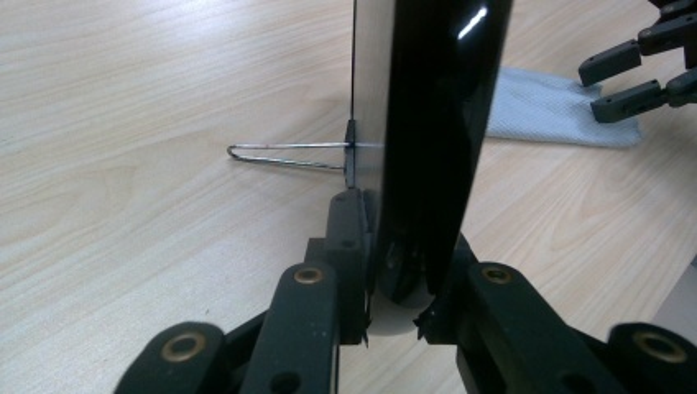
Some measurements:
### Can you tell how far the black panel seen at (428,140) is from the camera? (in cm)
Roughly 5 cm from the viewpoint.

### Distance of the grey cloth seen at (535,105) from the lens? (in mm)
Depth: 273 mm.

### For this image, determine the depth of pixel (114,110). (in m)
About 0.21 m.

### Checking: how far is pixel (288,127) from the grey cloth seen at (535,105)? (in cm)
The distance is about 19 cm.

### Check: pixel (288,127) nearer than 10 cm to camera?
no

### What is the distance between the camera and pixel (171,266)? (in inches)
Around 7 in.

